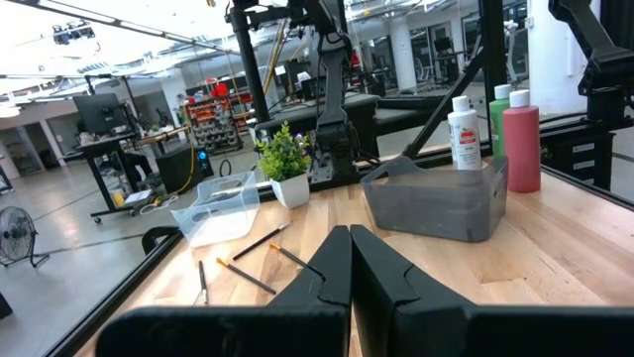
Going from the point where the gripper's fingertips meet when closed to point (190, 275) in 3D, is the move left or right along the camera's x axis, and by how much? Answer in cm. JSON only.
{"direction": "left", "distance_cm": 22.3}

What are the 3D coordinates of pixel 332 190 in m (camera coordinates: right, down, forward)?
(0.029, 0.021, 0.754)

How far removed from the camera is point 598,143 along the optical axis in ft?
2.396

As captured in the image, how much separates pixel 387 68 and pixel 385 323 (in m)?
5.150

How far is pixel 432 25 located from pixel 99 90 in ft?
16.425

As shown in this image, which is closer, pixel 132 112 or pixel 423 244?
pixel 423 244

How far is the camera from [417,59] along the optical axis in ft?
15.705

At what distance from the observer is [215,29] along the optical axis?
4.728m

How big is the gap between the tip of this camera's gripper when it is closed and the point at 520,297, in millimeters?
300

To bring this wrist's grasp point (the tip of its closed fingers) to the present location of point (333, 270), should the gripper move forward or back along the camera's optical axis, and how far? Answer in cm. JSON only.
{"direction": "back", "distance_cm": 3.7}

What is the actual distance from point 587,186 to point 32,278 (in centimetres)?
384.7

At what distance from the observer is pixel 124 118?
398.6cm

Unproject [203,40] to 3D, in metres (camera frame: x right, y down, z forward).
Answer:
(-1.756, -2.137, 4.815)

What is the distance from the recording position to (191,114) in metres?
4.796

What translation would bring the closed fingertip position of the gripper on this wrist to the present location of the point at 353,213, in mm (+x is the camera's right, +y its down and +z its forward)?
(54, 42, 508)

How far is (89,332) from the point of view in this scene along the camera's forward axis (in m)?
0.423

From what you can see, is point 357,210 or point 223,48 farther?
point 223,48

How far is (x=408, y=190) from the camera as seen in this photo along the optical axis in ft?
1.558

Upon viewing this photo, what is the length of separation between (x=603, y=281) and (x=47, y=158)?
675.7 cm

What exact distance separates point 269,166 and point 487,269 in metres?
0.463

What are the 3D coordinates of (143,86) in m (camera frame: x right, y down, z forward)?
(-2.750, -1.477, 4.955)

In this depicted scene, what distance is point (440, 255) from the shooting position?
1.388 feet

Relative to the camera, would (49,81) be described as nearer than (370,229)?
No

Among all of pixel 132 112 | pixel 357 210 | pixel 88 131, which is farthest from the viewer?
pixel 132 112

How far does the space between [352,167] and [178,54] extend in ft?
16.545

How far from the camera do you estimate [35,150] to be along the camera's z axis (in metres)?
5.048

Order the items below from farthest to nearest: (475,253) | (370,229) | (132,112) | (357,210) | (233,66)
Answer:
(233,66) → (132,112) → (357,210) → (370,229) → (475,253)
